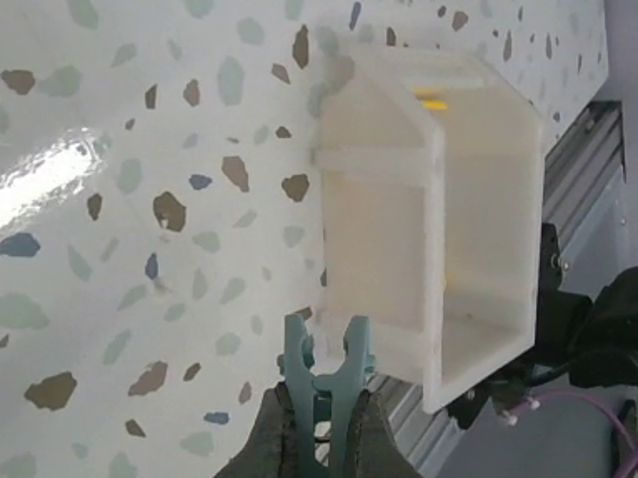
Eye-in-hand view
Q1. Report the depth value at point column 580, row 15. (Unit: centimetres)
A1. around 58.6 cm

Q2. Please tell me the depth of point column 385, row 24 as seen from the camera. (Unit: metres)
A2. around 0.381 m

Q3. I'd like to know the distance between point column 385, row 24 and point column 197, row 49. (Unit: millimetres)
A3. around 136 mm

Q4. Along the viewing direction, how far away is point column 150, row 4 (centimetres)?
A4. around 27.1 cm

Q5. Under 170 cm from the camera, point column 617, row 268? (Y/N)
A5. Y

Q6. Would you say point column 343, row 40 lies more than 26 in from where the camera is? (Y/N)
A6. N

